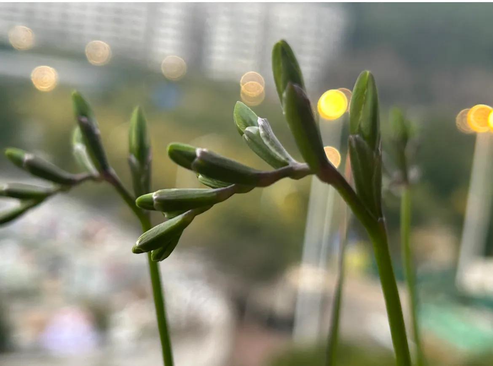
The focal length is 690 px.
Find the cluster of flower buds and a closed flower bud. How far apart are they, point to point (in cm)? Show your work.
Cluster of flower buds: pixel (239, 173), depth ≈ 13.5 cm
Closed flower bud: pixel (365, 142), depth ≈ 13.9 cm
Gap in the image plane ≈ 2.6 cm
Depth gap = 13.9 - 13.5 = 0.4 cm
Distance = sqrt(gap in the image plane^2 + depth gap^2) = sqrt(2.6^2 + 0.4^2) = 2.6 cm
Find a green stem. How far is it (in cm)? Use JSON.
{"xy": [151, 270], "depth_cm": 17.5}
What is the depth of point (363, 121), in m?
0.139
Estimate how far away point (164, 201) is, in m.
0.136
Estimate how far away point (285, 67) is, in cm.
13.5
